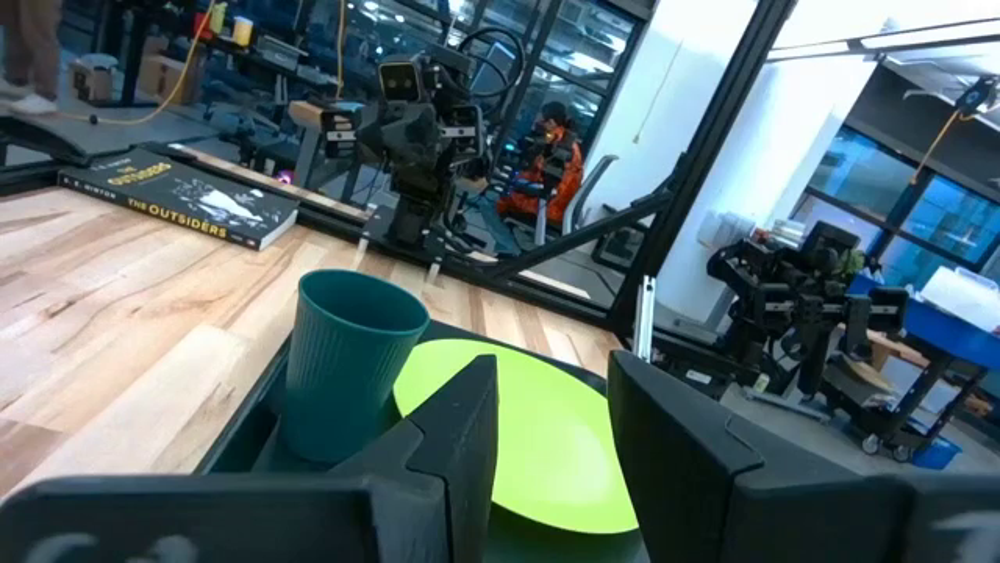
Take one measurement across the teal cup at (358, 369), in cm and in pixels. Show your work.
Real span ≈ 6.4 cm
Endpoints: (290, 360), (398, 375)
Span in the image = √((398 − 290)² + (375 − 360)²) = 109 px
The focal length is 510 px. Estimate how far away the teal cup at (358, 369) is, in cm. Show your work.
Distance = focal length × real span / span in the image = 510 × 6.4 / 109 = 29.9 cm
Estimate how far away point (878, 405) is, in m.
3.73
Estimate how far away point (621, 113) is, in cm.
469.1
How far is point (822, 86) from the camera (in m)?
4.11
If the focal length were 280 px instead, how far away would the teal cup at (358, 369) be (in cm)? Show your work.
Distance = focal length × real span / span in the image = 280 × 6.4 / 109 = 16.4 cm
